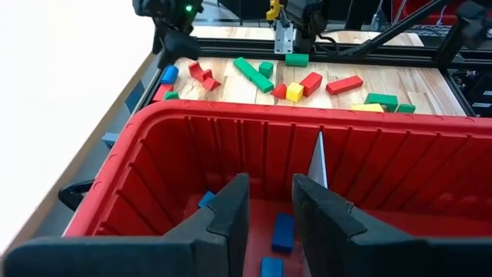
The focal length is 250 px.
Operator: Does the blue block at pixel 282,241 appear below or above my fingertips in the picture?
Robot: below
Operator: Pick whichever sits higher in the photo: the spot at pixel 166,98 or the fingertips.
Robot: the spot at pixel 166,98
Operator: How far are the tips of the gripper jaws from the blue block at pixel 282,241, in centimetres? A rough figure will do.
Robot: 28 centimetres
